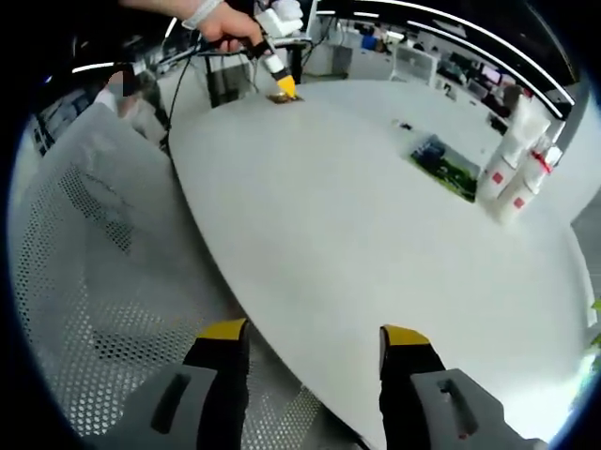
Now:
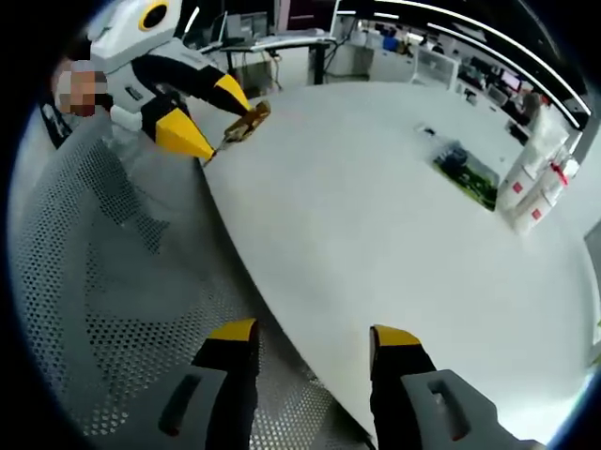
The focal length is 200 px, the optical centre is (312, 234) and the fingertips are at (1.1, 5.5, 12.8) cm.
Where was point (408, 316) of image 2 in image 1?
[403, 312]
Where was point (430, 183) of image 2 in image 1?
[409, 178]
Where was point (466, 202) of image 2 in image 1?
[446, 195]
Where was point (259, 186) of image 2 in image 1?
[234, 189]
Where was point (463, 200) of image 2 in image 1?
[443, 193]
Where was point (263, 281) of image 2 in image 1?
[242, 288]
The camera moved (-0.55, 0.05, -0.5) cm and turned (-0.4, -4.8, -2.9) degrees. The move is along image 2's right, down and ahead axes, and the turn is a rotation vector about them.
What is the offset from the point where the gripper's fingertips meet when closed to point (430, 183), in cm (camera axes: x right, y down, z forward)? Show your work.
Same point in image 1: (409, 178)
Lens distortion: too large to triangulate
Depth ~ 21.4 cm
Right of the camera ~ 14.8 cm
Down from the camera ~ -6.5 cm
Offset = (right, down, depth) - fingertips = (14.8, -6.5, 21.4) - (1.1, 5.5, 12.8) = (13.7, -12.0, 8.6) cm
Would the fingertips close on that exact spot? no
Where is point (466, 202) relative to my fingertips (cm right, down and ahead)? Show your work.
Same point in image 1: (446, 195)
Lens distortion: too large to triangulate
Depth ~ 20.2 cm
Right of the camera ~ 20.1 cm
Down from the camera ~ -4.3 cm
Offset = (right, down, depth) - fingertips = (20.1, -4.3, 20.2) - (1.1, 5.5, 12.8) = (19.0, -9.8, 7.4) cm
Would the fingertips close on that exact spot? no
